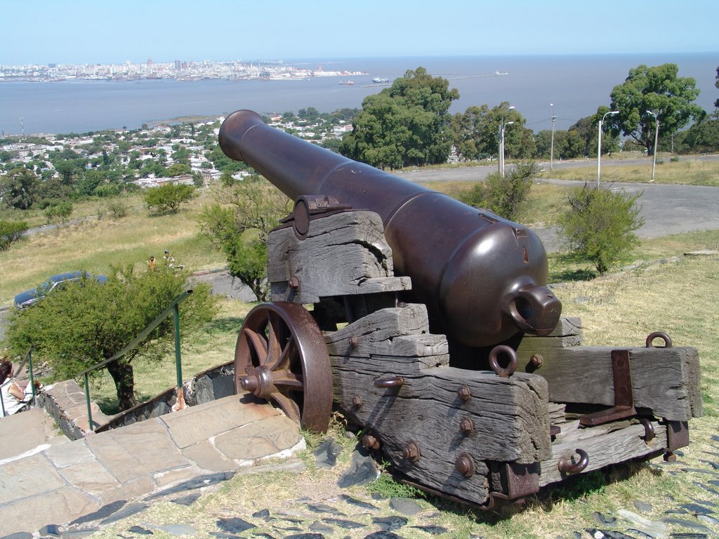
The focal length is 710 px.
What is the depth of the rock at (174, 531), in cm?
291.8
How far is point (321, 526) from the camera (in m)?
2.984
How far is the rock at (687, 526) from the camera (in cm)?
311.3
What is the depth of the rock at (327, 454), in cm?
372.3
